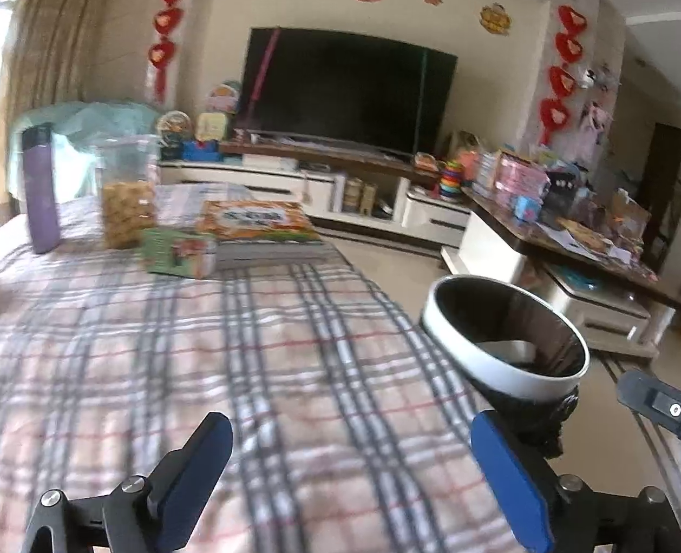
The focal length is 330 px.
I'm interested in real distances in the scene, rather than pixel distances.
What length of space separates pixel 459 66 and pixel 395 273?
4.673 ft

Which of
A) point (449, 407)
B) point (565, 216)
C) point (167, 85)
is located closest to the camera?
point (449, 407)

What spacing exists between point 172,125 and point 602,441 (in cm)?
265.5

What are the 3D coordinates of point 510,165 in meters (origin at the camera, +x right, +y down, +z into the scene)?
(0.685, -0.480, 1.194)

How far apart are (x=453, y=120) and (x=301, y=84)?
37.39 inches

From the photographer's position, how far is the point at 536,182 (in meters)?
1.18

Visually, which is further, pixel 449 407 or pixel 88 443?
pixel 449 407

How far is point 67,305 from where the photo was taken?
26.5 cm

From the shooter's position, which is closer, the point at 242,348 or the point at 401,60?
the point at 242,348

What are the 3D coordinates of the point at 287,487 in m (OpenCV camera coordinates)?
(-0.032, 0.120, 0.163)

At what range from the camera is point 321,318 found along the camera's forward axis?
0.986 ft

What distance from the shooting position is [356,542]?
138 mm

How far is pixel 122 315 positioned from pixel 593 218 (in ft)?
6.40

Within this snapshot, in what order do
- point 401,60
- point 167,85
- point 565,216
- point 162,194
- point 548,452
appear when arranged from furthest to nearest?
point 167,85
point 401,60
point 565,216
point 162,194
point 548,452

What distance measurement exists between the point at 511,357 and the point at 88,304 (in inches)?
19.47

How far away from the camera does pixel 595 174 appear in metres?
1.79

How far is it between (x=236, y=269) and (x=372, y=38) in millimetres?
1800

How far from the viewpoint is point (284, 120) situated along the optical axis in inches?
70.63

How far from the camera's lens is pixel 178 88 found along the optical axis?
183.0 centimetres

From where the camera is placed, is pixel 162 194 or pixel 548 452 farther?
pixel 162 194

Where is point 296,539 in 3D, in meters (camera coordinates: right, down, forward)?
(-0.025, 0.137, 0.135)

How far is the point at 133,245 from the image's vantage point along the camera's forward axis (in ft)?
1.30

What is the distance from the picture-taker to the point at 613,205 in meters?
1.44
